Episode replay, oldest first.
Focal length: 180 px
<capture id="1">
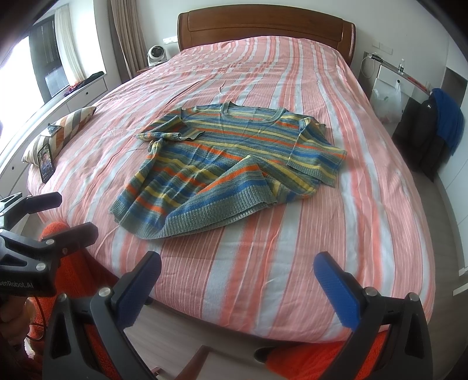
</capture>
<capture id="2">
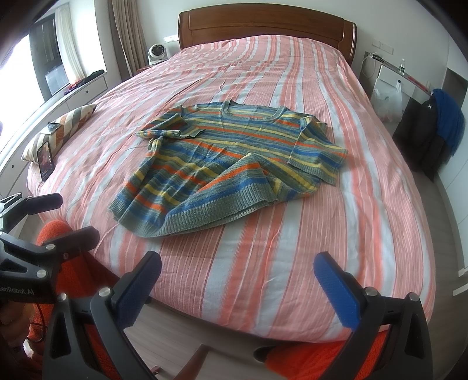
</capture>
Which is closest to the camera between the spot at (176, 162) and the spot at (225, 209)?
The spot at (225, 209) is in front.
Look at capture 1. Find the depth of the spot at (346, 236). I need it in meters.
Its depth is about 0.241 metres.
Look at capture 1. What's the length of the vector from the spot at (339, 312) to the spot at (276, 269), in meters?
roughly 0.159 metres
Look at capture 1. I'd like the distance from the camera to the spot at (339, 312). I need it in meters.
Somewhere near 0.068 metres.
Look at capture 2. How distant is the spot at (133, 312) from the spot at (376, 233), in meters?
Around 0.335 metres, point to point.
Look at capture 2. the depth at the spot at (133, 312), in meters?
Maybe 0.065 metres.
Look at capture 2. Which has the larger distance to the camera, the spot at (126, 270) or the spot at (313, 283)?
It's the spot at (126, 270).
